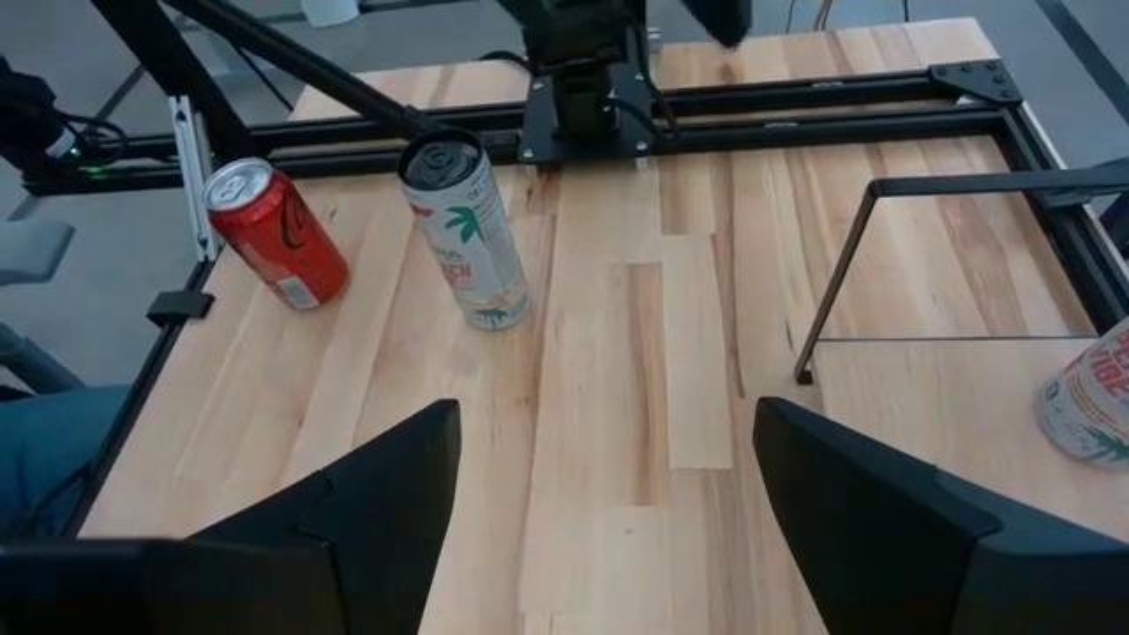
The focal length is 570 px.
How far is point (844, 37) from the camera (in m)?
0.61
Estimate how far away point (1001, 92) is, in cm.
50.6
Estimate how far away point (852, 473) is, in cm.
7.6
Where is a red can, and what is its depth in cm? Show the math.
Position in the image: (274, 230)
Edges: (226, 166), (321, 304)
Size in the image = √((321 - 226)² + (304 - 166)²) = 168 px
Real size ≈ 13.1 cm
Depth = focal length · real size / size in the image = 570 · 13.1 / 168 = 44.4 cm
